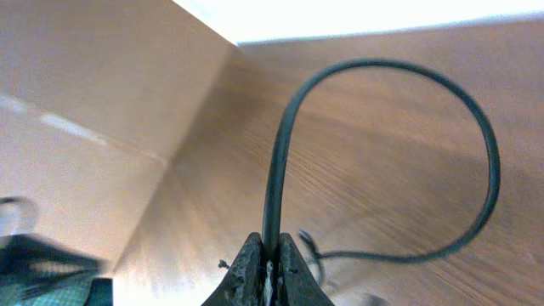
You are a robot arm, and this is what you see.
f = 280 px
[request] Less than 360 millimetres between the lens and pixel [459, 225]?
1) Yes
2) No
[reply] 1)
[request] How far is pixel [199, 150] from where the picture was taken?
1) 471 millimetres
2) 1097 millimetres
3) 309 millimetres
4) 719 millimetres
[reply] 4)
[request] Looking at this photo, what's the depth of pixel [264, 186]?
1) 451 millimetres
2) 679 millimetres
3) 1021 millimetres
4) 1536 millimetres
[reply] 1)
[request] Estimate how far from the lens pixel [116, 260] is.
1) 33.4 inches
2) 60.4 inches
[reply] 1)
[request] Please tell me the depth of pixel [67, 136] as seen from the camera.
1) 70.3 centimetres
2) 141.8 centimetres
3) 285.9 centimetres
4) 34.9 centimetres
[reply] 1)
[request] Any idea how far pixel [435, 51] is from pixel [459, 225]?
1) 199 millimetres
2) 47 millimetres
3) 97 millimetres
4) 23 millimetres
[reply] 1)
